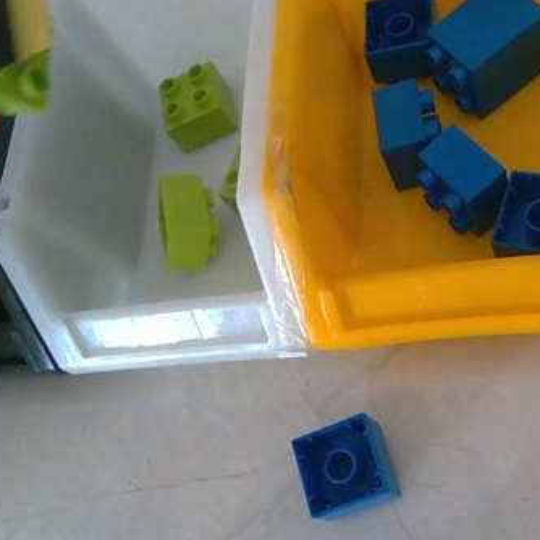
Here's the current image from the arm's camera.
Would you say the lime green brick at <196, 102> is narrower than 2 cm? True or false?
false
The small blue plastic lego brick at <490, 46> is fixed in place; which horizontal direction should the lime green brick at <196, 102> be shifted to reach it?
right
